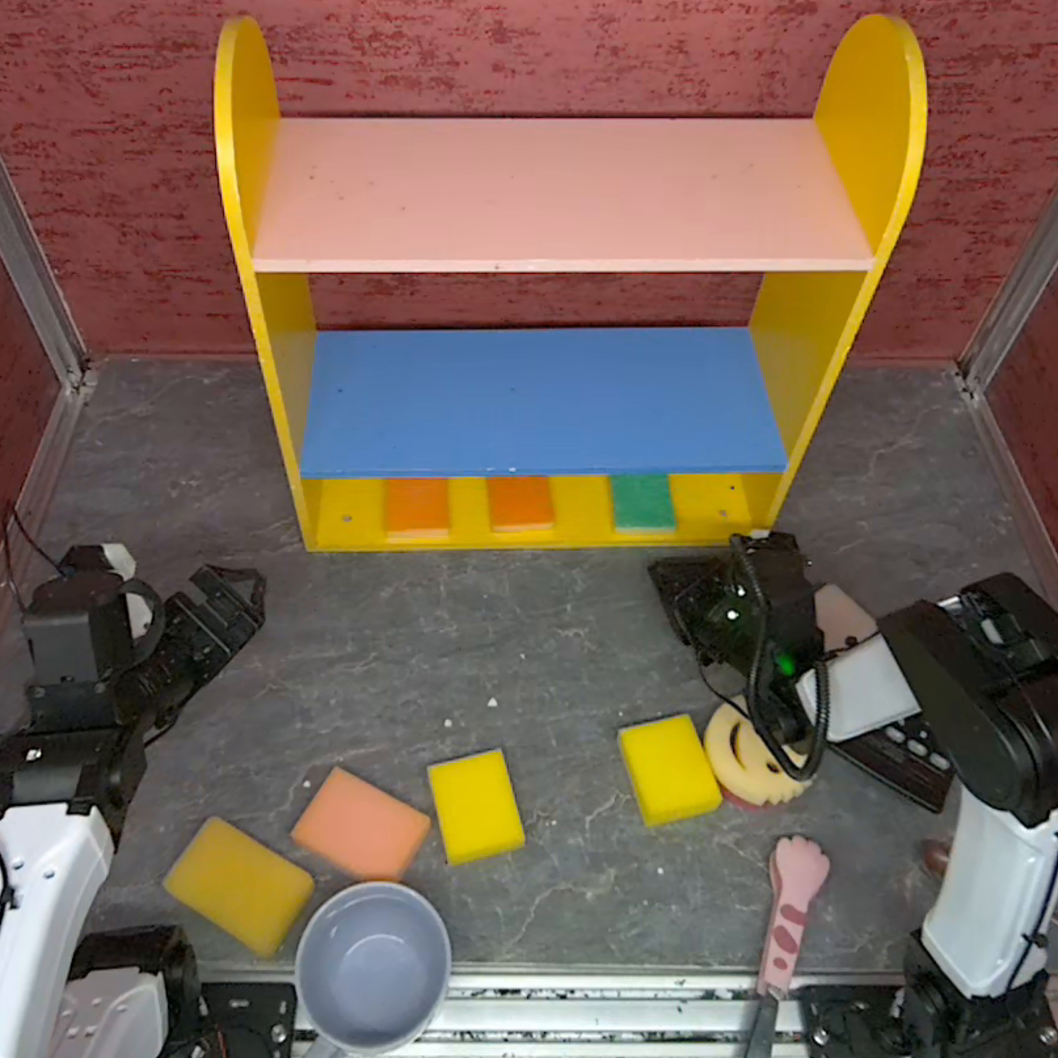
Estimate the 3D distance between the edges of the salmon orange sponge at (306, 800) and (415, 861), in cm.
11.0
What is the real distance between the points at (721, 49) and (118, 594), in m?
0.753
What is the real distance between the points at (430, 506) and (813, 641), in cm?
44.4
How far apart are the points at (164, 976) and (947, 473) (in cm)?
97.7
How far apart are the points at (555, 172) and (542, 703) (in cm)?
50.6
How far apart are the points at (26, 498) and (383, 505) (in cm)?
44.8
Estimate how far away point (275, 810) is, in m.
0.868
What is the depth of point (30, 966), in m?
0.469
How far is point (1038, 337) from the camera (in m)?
1.165
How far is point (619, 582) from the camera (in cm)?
103.8
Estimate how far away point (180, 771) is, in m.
0.895
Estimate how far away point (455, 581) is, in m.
1.032
